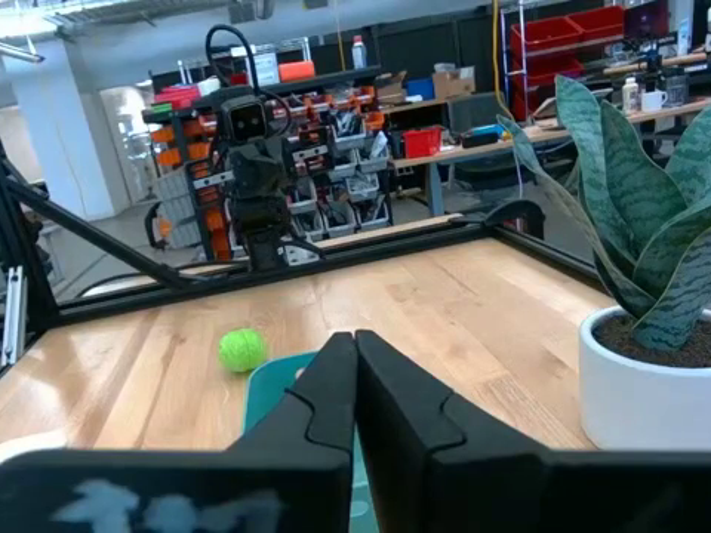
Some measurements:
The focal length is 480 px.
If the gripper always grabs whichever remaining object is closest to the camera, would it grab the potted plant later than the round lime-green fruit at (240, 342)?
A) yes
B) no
B) no
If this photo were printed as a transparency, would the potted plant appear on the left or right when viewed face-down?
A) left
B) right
A) left
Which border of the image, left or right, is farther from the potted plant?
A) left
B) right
A) left
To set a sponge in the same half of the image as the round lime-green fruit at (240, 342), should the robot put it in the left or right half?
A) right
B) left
B) left
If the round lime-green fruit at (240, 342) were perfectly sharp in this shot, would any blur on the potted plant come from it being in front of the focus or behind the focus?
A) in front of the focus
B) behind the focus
A) in front of the focus
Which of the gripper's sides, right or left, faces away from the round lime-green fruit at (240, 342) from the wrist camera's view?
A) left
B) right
B) right
